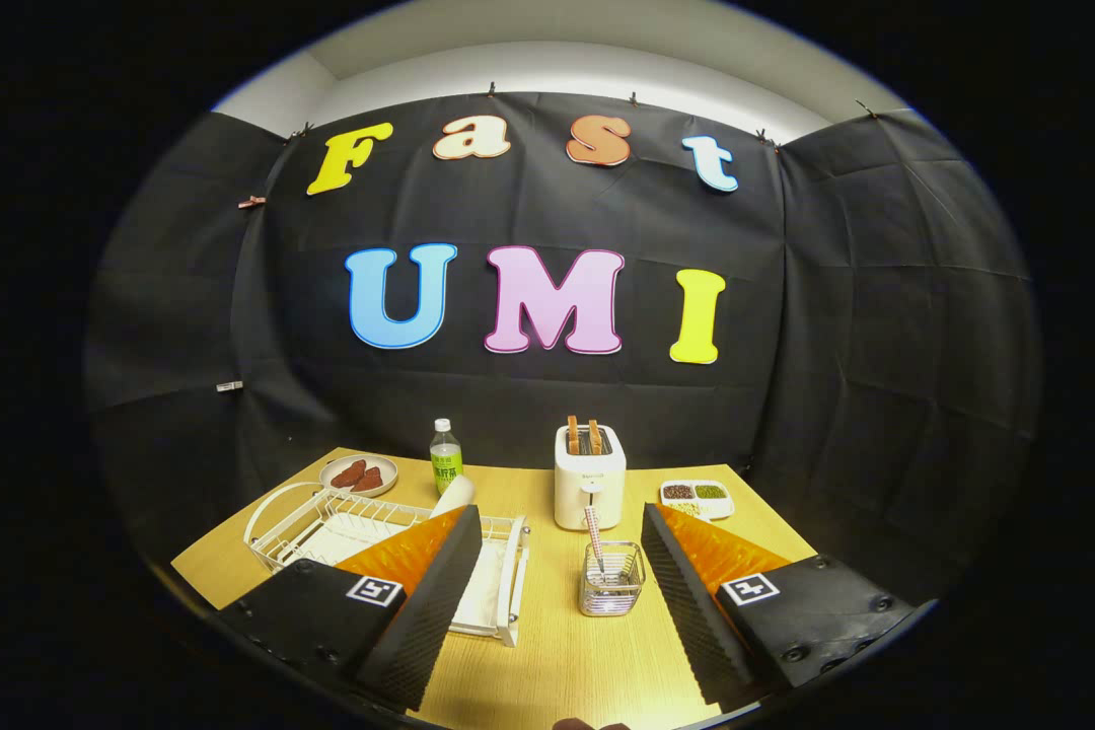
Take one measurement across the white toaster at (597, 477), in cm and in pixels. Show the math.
Physical size: about 11.4 cm
Edge pixels: (555, 477), (624, 477)
Size in the image = 624 - 555 = 69 px
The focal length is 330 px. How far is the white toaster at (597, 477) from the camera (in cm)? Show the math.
Distance = focal length * physical size / size in the image = 330 * 11.4 / 69 = 54.5 cm
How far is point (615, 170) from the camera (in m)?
0.772
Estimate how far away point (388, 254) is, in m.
0.738
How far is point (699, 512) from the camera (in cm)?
57.3
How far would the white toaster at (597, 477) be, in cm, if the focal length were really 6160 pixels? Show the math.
Distance = focal length * physical size / size in the image = 6160 * 11.4 / 69 = 1017.7 cm
